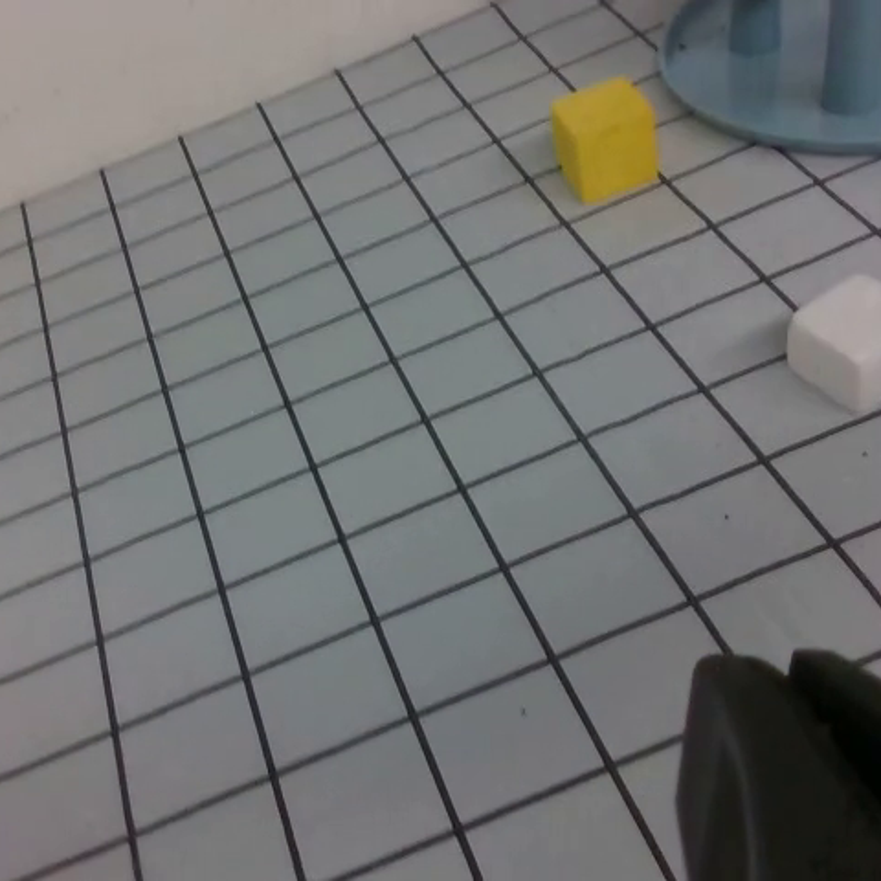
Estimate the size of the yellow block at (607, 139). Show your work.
Real size ~ 4.8 cm
Endpoints: (589, 89), (625, 189)
Apparent size = sqrt((625 - 589)**2 + (189 - 89)**2) = 106 px
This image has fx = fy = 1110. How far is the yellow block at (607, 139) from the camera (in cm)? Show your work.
Distance = focal length * real size / apparent size = 1110 * 4.8 / 106 = 50.3 cm
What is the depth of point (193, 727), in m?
0.369
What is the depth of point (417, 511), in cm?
40.9
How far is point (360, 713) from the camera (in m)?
0.358
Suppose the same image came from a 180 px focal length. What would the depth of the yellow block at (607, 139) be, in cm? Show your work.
Distance = focal length * real size / apparent size = 180 * 4.8 / 106 = 8.2 cm
